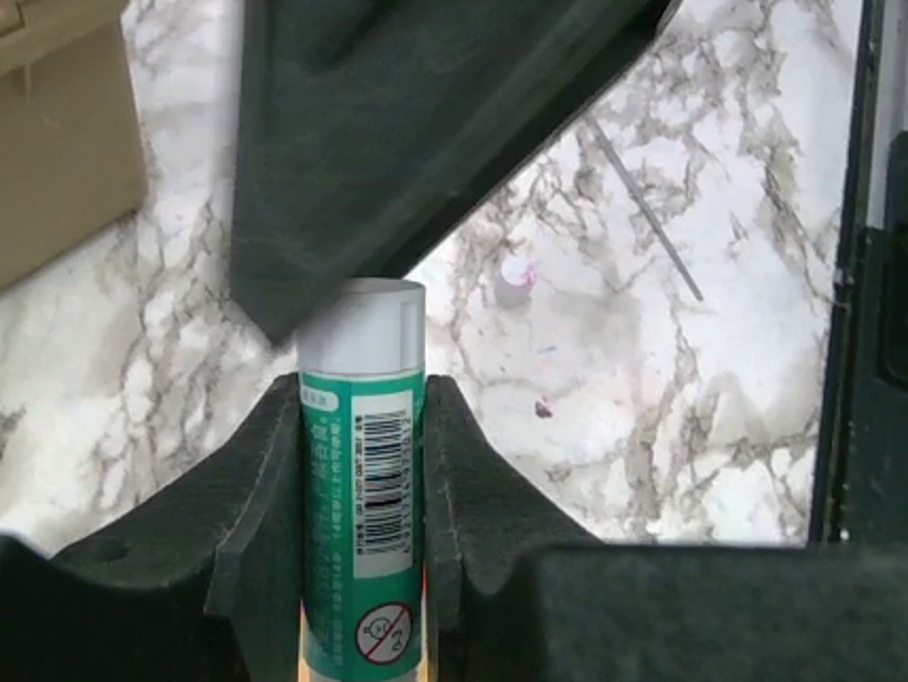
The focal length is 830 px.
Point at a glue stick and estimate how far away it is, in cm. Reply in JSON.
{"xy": [360, 354], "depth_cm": 11.8}
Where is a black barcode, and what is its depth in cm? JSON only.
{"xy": [384, 435], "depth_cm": 11.9}
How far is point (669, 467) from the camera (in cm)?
41.6
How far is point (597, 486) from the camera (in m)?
0.407
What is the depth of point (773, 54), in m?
0.594
